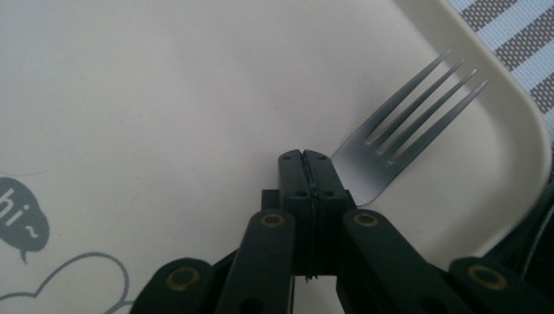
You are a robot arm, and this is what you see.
How much is the distance from the surface at (15, 204) to the surface at (96, 247)? 3.6 centimetres
What's the camera depth reading for the surface at (15, 204)? 11.0 centimetres
Say the depth of the surface at (96, 247). 10.8 centimetres
If you measured straight from the surface at (356, 168) to the surface at (119, 134) with a ruler, what would you get? 9.6 centimetres
